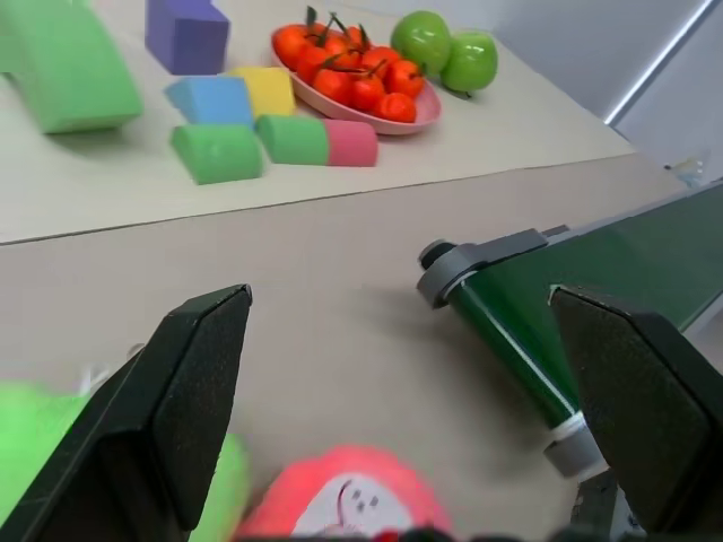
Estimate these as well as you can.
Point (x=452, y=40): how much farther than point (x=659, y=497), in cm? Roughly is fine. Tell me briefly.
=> Around 48 cm deeper.
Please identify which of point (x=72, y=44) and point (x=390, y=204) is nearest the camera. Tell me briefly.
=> Looks like point (x=72, y=44).
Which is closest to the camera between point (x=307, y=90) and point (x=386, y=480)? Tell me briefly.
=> Going with point (x=386, y=480).
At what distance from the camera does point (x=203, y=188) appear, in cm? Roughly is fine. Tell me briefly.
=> Point (x=203, y=188) sits about 29 cm away.
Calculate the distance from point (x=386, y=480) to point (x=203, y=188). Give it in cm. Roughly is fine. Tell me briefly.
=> Looks like 21 cm.
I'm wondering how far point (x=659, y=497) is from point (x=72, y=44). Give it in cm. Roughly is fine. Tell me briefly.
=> The distance is about 32 cm.
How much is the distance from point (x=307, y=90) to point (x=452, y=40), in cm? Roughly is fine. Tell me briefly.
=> Best guess: 26 cm.
